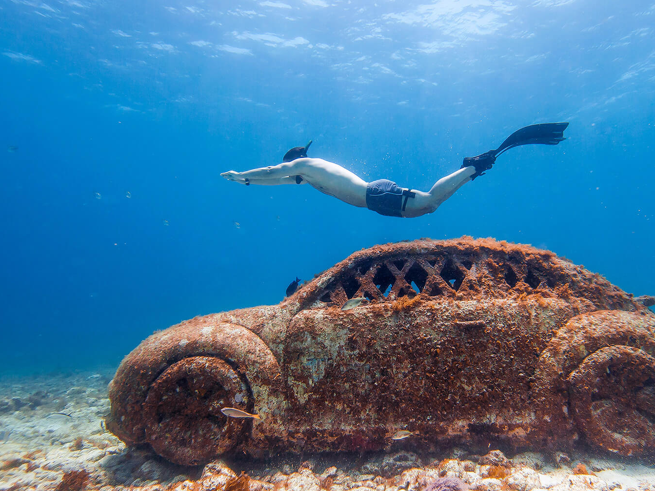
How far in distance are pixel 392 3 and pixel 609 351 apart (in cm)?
2945

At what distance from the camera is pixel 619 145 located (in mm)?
55970

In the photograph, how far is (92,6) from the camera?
2656 centimetres

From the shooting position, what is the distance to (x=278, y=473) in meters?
3.65

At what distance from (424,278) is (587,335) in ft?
6.97

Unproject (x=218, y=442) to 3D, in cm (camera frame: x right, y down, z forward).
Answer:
(-116, 222, 378)

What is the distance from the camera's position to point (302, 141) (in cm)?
5308

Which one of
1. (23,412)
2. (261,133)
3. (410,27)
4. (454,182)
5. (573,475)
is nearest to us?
(573,475)

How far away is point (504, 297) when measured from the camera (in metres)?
3.70

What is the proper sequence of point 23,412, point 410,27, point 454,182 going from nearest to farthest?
point 454,182 → point 23,412 → point 410,27

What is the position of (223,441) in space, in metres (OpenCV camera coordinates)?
(-1.11, 2.20, 3.77)

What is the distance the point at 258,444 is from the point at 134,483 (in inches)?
58.1

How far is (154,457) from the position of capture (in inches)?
170

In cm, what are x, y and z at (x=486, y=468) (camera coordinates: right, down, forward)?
(173, 238, 316)

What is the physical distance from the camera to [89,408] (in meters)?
9.45

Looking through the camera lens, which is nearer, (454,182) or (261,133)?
(454,182)

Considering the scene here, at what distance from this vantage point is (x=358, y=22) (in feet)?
88.2

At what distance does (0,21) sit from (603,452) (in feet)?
139

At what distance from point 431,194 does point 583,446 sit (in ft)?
13.3

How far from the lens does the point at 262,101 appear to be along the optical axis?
3982 centimetres

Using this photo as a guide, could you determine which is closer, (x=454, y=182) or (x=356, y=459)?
(x=356, y=459)

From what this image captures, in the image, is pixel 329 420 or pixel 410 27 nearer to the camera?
pixel 329 420

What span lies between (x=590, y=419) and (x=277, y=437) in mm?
3455
